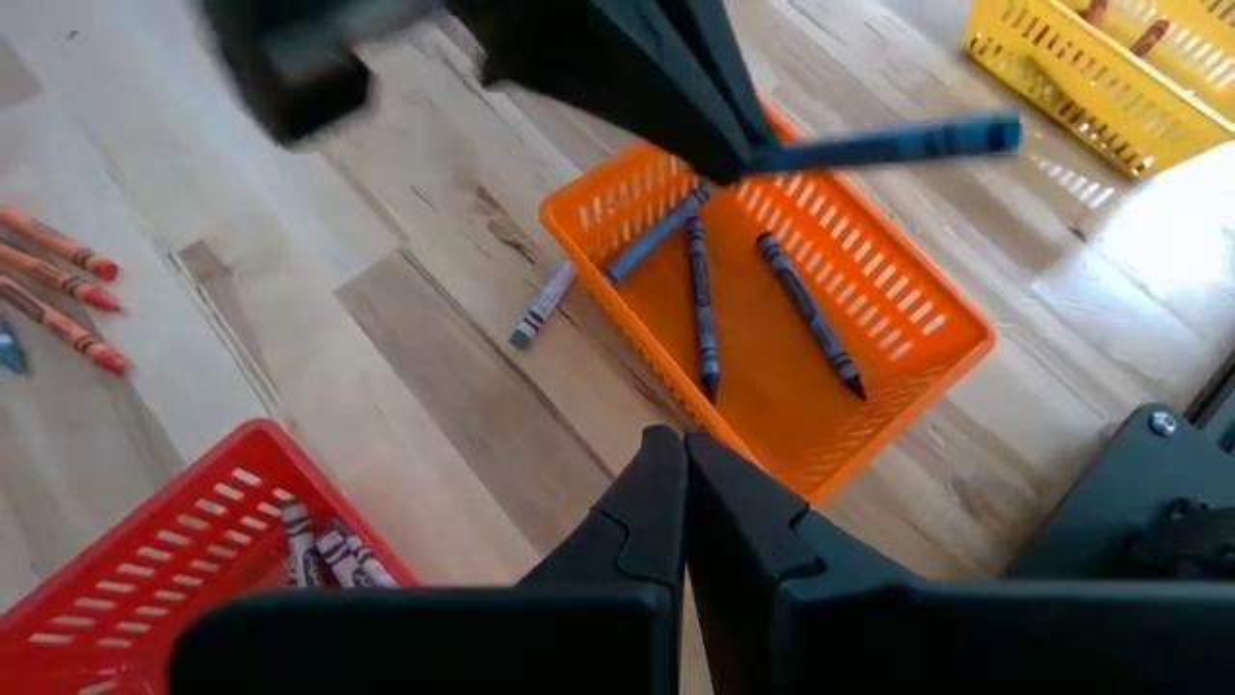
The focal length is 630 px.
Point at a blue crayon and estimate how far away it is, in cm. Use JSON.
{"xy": [988, 134], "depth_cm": 12.0}
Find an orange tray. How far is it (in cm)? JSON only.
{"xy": [786, 416], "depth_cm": 27.8}
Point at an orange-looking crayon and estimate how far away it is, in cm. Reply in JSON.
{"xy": [45, 315], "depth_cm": 26.7}
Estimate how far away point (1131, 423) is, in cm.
26.5
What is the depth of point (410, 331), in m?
0.285
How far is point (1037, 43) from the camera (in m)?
0.329
